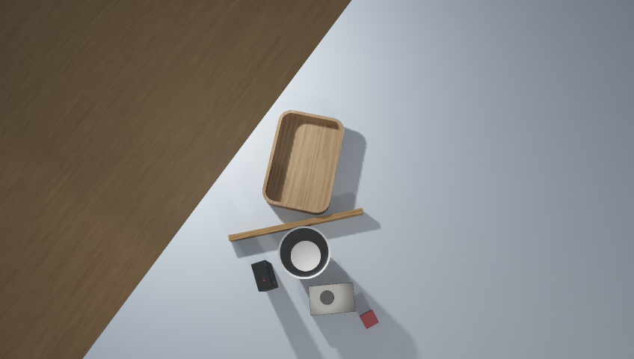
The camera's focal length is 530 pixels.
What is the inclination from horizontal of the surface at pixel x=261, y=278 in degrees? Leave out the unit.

0

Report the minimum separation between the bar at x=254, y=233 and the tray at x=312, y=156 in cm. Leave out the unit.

0.6

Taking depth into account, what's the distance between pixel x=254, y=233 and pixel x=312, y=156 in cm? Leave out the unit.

17.3

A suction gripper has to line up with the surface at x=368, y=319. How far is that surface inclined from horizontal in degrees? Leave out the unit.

1

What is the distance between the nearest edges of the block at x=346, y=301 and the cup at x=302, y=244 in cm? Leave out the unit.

1.9

